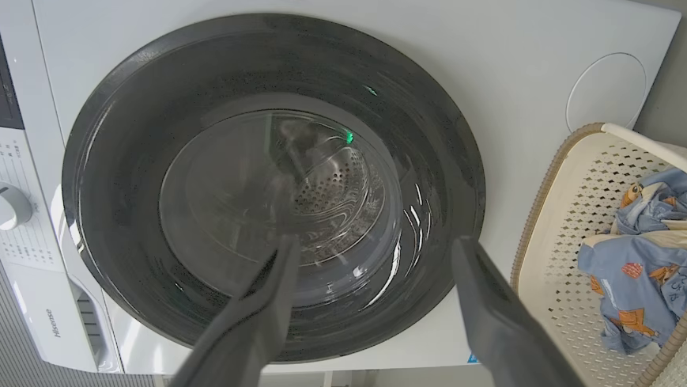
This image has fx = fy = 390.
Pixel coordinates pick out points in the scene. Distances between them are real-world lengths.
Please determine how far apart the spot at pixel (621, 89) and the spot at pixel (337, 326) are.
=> 470 mm or so.
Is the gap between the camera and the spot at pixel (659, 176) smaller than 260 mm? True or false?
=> False
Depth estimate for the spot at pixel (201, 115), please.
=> Close to 397 mm.
